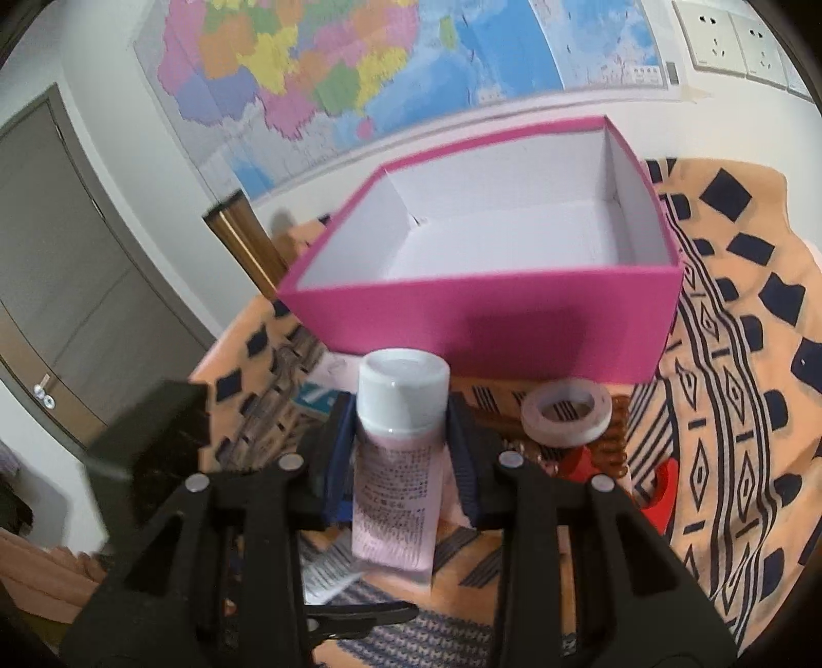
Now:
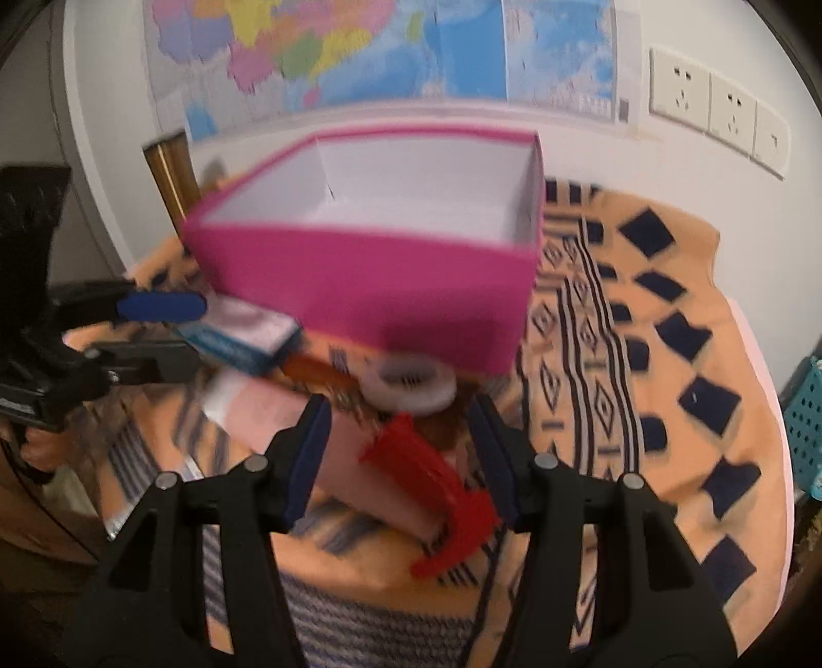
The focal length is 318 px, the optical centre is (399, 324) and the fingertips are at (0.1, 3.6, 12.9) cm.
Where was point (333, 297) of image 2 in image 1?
[456, 337]
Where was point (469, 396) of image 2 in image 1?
[625, 413]
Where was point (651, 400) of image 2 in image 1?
[771, 375]
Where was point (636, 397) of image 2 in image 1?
[759, 376]
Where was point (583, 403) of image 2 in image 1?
[718, 394]
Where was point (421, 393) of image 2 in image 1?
[585, 421]
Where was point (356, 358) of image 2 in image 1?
[503, 394]
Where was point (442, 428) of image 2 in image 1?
[608, 452]
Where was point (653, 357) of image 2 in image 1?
[765, 330]
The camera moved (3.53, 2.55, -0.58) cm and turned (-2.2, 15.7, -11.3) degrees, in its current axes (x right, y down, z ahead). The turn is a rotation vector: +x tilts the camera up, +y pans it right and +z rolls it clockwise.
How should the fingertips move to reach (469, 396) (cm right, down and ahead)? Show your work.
Match in image 1: (625, 413)
Lens distortion: too large to triangulate
Estimated depth: about 21.1 cm
Right of the camera: about 4.8 cm
Down from the camera: about 5.0 cm
Offset = (right, down, depth) - fingertips = (4.8, 5.0, 21.1) - (0.1, 3.6, 12.9) = (4.7, 1.4, 8.2) cm
Between the fingers? no
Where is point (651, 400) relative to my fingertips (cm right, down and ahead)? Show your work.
Match in image 1: (771, 375)
Lens distortion: too large to triangulate
Estimated depth: about 18.1 cm
Right of the camera: about 19.3 cm
Down from the camera: about 5.8 cm
Offset = (right, down, depth) - fingertips = (19.3, 5.8, 18.1) - (0.1, 3.6, 12.9) = (19.2, 2.2, 5.2) cm
Between the fingers? no
